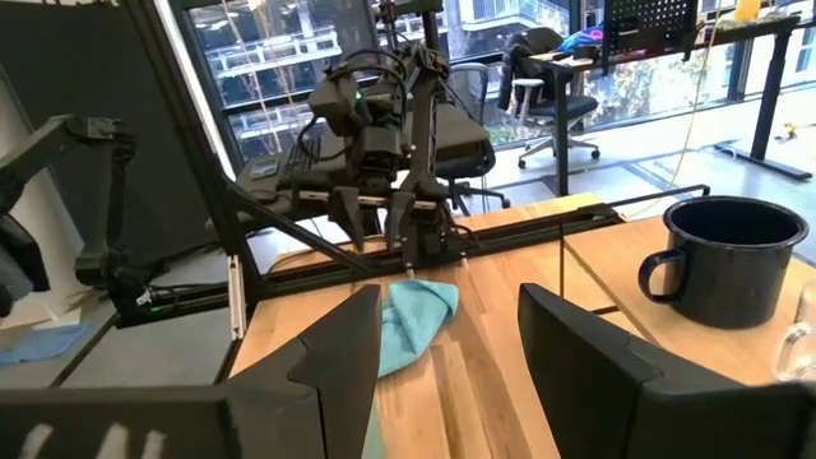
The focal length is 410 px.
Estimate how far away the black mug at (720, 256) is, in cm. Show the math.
Physical size: about 12.8 cm
Endpoints: (694, 320), (745, 198)
Apparent size = sqrt((745 - 694)^2 + (320 - 198)^2) = 132 px
Distance = focal length * physical size / apparent size = 410 * 12.8 / 132 = 39.8 cm
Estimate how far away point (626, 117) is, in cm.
400.2
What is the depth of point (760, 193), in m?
2.643
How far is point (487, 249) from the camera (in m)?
0.845
